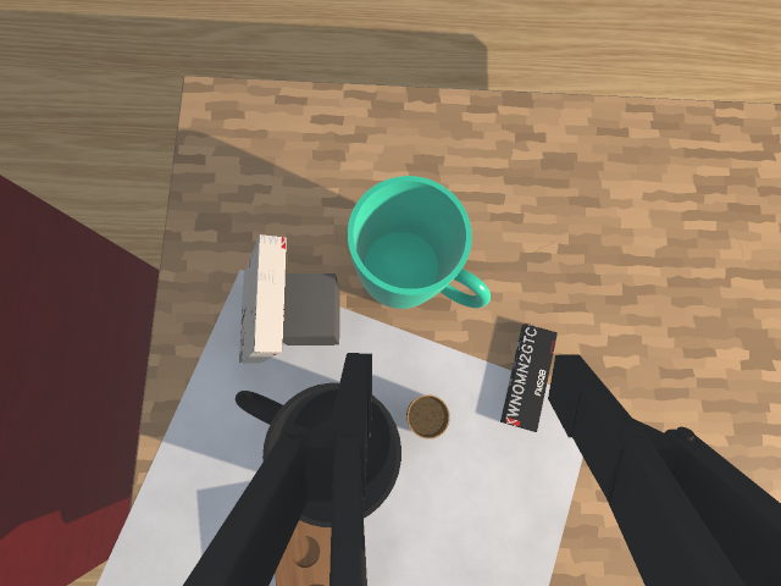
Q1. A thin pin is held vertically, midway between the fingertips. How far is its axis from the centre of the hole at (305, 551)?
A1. 5.6 in.

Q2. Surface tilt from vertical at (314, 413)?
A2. 90°.

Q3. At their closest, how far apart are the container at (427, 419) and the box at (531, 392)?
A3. 1.8 in.

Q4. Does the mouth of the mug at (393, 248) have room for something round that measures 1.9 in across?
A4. Yep.

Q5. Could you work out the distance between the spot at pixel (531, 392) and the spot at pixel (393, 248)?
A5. 6.6 in.

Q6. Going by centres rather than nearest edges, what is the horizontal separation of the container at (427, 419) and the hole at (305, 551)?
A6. 5.1 in.

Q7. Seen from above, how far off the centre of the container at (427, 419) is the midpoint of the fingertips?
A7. 1.0 in.

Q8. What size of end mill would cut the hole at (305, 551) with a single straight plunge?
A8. 0.8 in.

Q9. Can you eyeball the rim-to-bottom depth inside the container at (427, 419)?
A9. 0.7 in.

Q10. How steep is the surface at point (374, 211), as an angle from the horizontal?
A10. 86°.

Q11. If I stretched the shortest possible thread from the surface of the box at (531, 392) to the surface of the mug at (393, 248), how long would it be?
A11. 2.0 in.

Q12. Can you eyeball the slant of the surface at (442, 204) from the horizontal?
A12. 88°.

